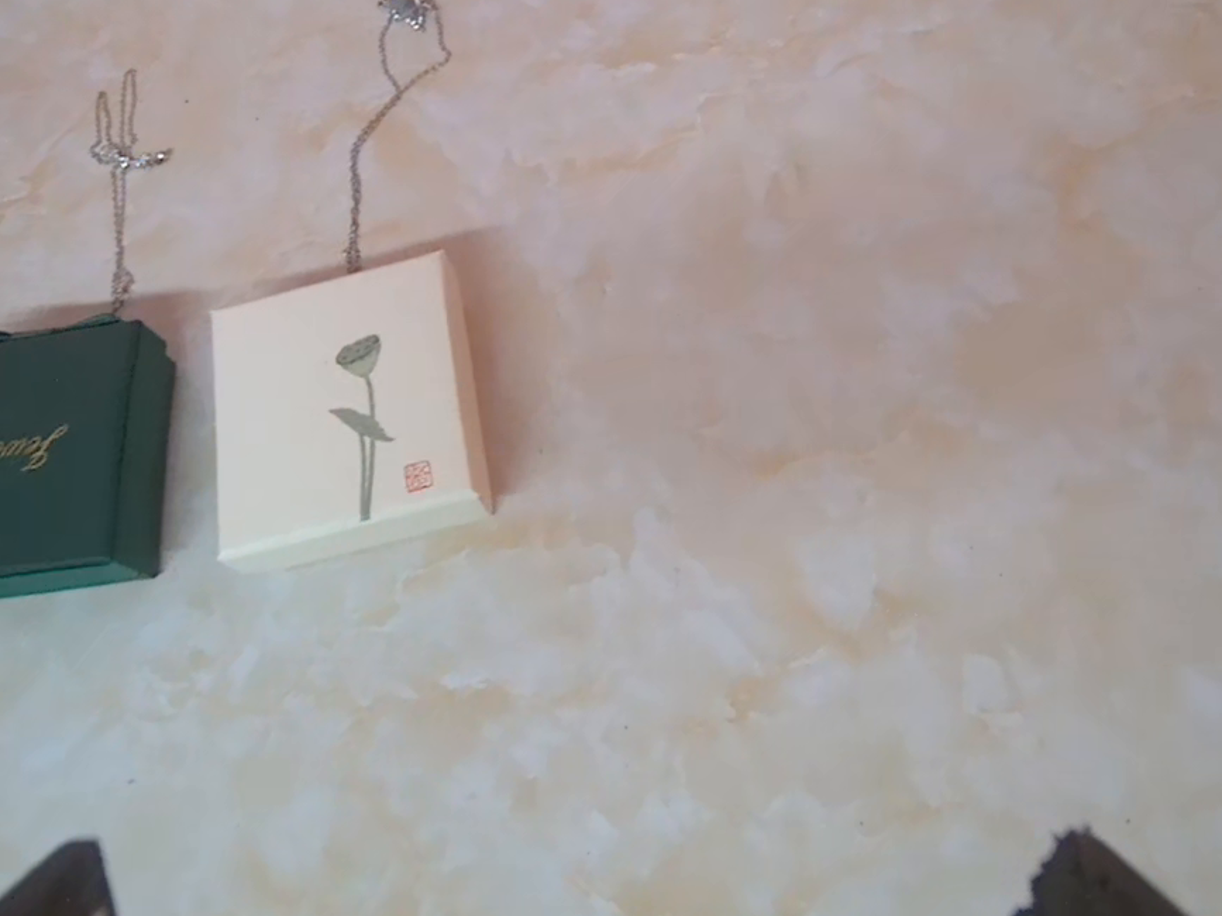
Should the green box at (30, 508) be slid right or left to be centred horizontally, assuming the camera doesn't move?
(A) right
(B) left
A

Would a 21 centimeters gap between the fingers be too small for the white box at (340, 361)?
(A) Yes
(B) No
B

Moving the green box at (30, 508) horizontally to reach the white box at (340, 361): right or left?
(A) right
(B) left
A

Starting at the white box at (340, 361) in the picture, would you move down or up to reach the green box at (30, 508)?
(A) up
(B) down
B

